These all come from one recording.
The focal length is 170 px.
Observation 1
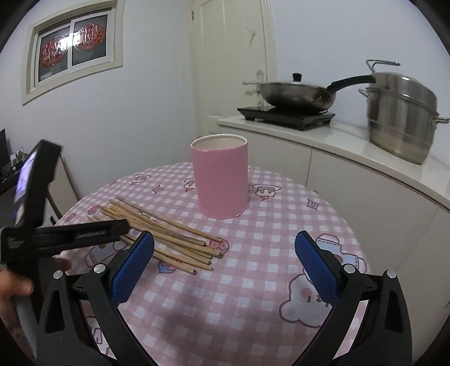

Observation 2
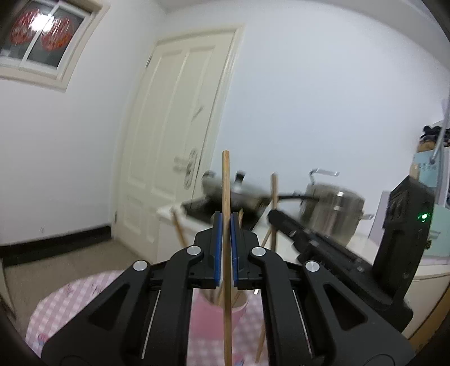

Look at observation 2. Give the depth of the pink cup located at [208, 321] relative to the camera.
19.7 cm
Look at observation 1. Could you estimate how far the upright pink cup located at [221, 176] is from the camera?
22.0 cm
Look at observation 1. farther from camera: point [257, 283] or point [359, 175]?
point [359, 175]
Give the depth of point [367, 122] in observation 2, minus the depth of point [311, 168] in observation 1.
33.3 cm
